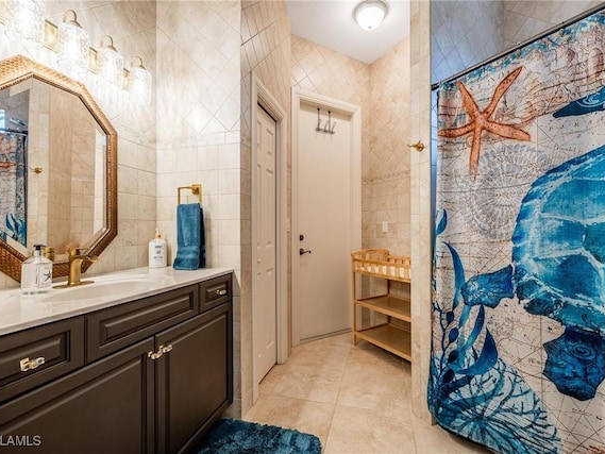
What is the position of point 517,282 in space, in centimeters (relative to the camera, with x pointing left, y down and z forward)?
(-98, 25, 130)

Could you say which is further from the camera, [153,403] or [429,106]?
[429,106]

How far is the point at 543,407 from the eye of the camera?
1234mm

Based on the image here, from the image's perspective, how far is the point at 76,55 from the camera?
55.1 inches

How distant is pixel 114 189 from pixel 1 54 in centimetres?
70

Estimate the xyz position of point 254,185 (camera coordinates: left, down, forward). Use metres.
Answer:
(0.32, -0.27, 1.92)

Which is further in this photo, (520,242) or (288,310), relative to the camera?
(288,310)

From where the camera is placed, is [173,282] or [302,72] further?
[302,72]

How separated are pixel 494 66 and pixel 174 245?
206 cm

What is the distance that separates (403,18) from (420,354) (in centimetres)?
266

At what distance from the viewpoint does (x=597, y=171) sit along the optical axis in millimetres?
1085

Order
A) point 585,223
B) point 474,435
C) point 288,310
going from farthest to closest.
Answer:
point 288,310 > point 474,435 > point 585,223

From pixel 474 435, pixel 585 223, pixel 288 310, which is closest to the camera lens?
pixel 585 223

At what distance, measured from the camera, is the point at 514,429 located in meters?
1.31

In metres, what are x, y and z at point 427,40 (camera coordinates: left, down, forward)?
(-0.73, -1.09, 1.68)

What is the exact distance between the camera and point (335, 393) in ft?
6.54

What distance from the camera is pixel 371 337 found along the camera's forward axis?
8.43 ft

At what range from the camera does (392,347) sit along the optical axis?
2.37 meters

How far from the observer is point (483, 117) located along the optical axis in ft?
4.65

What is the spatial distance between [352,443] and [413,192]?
4.73 feet

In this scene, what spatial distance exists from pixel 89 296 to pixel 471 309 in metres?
1.71

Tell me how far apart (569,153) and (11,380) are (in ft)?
6.55

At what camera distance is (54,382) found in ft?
2.77
